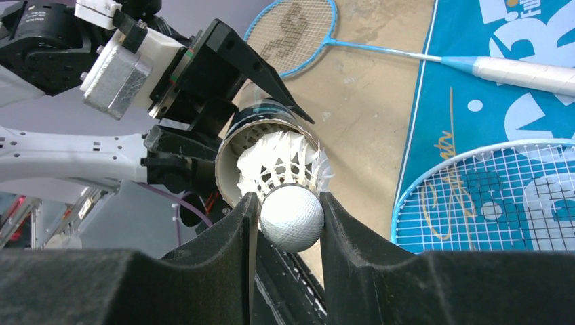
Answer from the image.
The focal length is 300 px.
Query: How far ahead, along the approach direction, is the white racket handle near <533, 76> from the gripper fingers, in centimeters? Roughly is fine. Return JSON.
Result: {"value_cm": 19}
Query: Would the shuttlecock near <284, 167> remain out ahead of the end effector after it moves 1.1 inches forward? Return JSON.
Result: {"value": false}
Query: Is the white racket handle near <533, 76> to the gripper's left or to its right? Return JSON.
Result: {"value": "right"}
